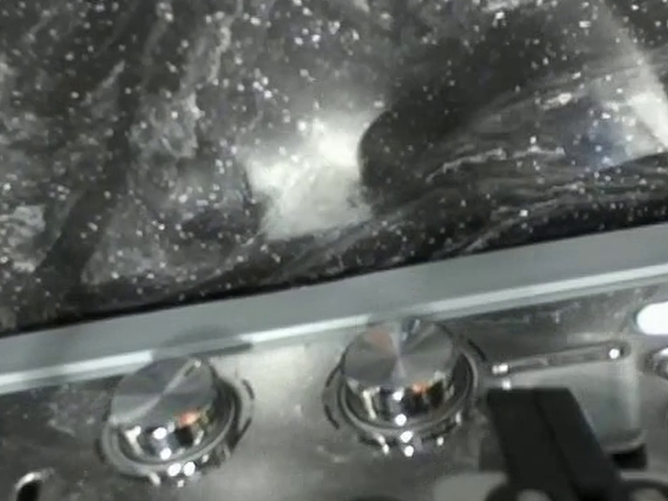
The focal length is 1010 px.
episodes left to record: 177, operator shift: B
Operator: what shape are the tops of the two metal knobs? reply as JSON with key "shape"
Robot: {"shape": "round"}
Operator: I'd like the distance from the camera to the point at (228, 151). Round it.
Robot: Approximately 26 centimetres
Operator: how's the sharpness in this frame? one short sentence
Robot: The image is somewhat blurry and soft.
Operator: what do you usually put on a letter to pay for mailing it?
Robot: a postage stamp
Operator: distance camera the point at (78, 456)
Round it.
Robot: Approximately 24 centimetres
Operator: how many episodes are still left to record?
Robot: 177 episodes
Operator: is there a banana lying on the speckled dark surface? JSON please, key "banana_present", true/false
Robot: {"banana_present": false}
